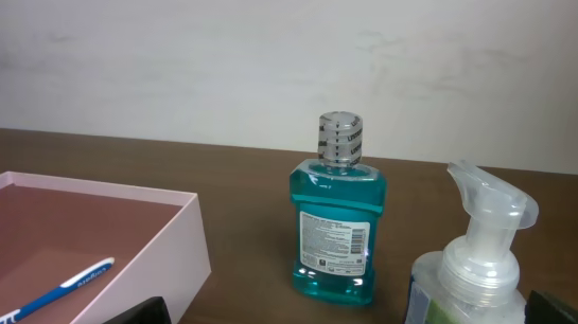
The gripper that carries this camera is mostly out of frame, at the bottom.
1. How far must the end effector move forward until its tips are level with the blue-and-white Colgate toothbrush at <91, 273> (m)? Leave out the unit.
0.192
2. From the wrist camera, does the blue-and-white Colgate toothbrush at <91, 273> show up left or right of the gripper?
left
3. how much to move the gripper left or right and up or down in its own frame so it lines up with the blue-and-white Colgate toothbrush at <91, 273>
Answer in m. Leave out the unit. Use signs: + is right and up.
(-0.237, -0.140)
